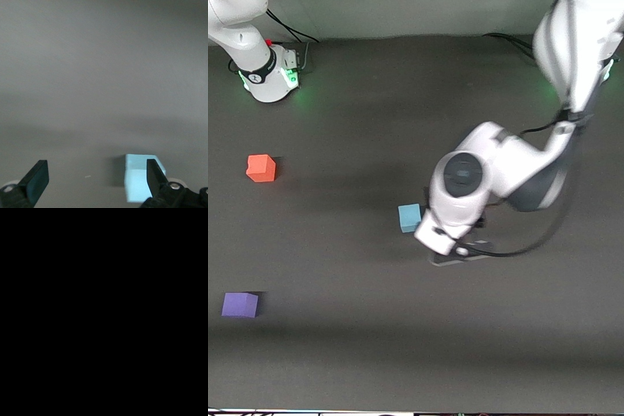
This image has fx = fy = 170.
Depth aside, aligning with the light blue block @ (138, 179) needs a move of 62 mm right and 72 mm down.
The forward distance from the fingertips along the approach axis to the light blue block @ (138, 179) is 118 mm.
